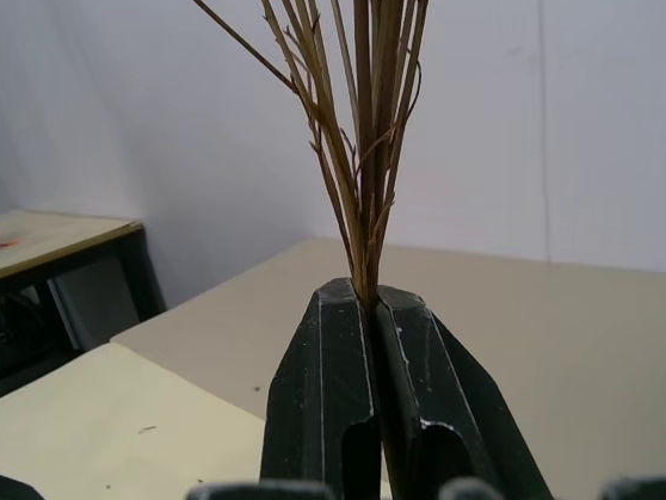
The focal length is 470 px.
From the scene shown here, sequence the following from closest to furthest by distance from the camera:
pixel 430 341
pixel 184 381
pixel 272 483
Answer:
pixel 272 483, pixel 430 341, pixel 184 381

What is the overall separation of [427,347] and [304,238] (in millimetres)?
758

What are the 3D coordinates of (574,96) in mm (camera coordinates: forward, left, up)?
(502, -257, 164)

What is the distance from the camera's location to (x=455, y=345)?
2.79 inches

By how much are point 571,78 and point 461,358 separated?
0.528 m

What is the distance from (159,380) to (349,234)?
0.487 metres

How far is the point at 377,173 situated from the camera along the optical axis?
86mm

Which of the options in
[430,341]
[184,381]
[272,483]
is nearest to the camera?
[272,483]

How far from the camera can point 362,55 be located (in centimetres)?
8.3

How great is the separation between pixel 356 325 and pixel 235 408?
0.400 m

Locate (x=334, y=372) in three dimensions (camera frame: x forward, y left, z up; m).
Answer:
(0.064, 0.000, -0.017)

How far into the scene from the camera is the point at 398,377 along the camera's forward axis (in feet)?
0.217

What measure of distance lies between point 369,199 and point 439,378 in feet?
0.118

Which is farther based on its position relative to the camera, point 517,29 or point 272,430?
point 517,29

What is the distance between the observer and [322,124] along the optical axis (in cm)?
9.0

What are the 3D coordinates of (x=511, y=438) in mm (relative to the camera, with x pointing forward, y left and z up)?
(61, -23, -24)

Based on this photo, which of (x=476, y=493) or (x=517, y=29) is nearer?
(x=476, y=493)

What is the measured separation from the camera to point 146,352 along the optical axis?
1.891ft

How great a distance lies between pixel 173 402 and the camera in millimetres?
464

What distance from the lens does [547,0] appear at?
0.488 metres

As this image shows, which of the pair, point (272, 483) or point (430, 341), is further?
point (430, 341)

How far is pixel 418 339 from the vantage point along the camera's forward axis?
0.070 metres

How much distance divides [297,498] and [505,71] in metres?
0.576
